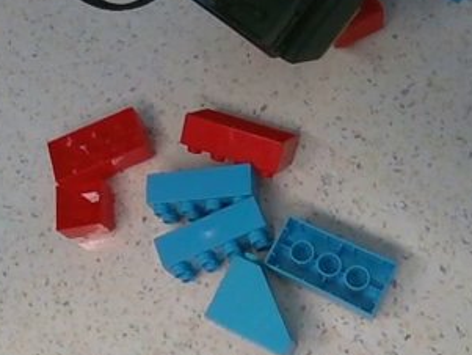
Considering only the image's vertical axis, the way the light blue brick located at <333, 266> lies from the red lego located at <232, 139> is down.
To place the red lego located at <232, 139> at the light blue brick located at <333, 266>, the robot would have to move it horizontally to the right in the image.
